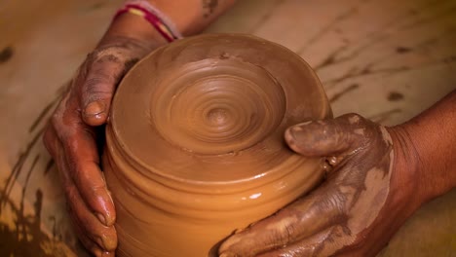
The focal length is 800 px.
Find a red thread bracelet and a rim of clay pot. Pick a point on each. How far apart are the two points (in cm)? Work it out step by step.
Red thread bracelet: at (151, 20), depth ≈ 75.3 cm
Rim of clay pot: at (202, 158), depth ≈ 56.8 cm
Difference in the image plane ≈ 13.4 cm
Depth difference = 75.3 - 56.8 = 18.5 cm
Total distance = sqrt(difference in the image plane^2 + depth difference^2) = sqrt(13.4^2 + 18.5^2) = 22.8 cm
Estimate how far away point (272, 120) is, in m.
0.60
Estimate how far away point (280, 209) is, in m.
0.57
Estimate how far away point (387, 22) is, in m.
0.80
